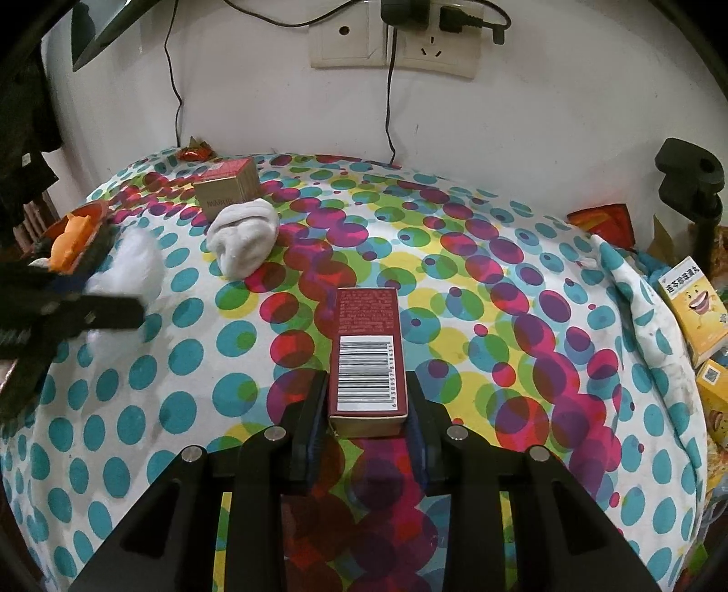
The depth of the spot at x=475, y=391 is 126 mm.
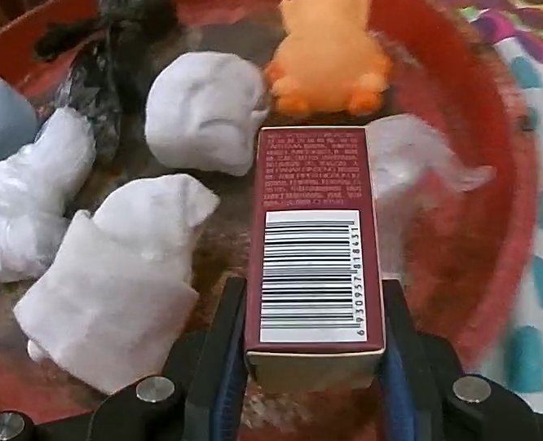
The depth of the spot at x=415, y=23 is 248 mm.
